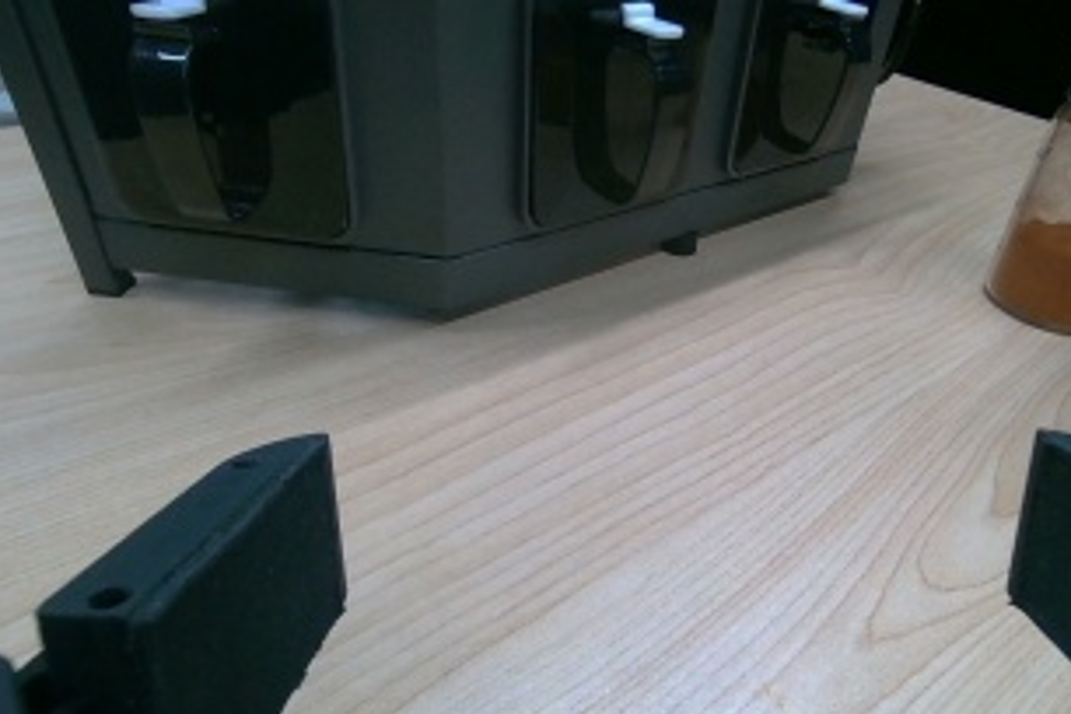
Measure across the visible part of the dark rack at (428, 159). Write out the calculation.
Physical span ≈ 31.7 cm
Edges: (36, 159), (852, 159)
Span in pixels = 852 − 36 = 816 px
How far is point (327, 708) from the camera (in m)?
0.143
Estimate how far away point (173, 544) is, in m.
0.069
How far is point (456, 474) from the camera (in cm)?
19.6
